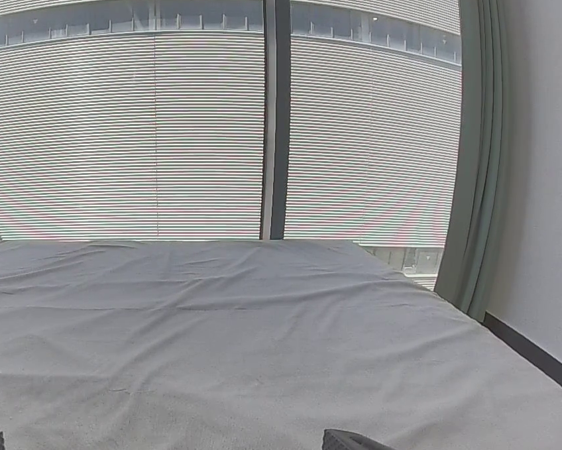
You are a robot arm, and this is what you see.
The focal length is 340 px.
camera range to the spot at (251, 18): 58.7 in
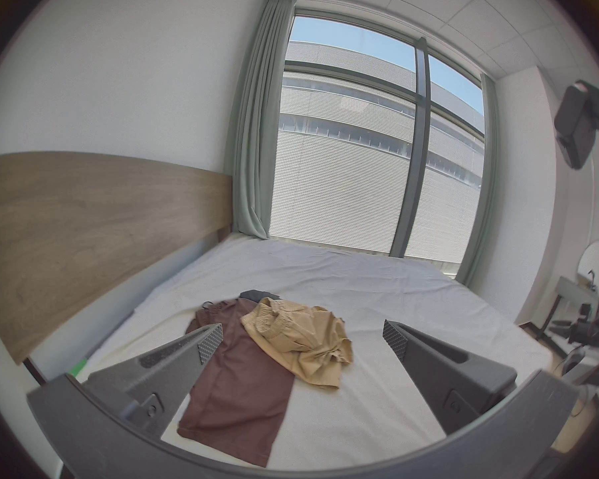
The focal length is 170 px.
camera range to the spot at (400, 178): 59.3 in
